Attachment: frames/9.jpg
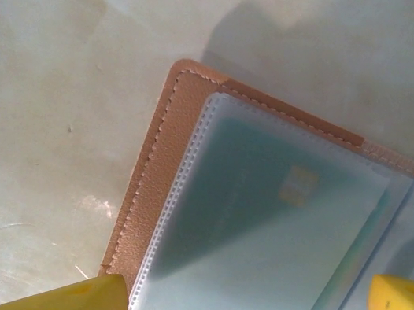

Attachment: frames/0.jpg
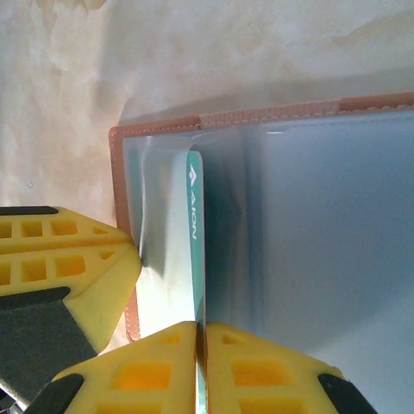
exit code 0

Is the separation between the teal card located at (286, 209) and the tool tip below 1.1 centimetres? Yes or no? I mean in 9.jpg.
No

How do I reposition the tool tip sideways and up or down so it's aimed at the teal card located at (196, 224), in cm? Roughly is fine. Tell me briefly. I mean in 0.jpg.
Correction is 0 centimetres to the left and 3 centimetres up.

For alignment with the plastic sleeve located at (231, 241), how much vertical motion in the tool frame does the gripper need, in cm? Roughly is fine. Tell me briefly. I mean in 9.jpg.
It's 1 centimetre up.

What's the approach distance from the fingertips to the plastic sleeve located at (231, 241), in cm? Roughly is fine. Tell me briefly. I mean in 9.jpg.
Roughly 1 centimetre.

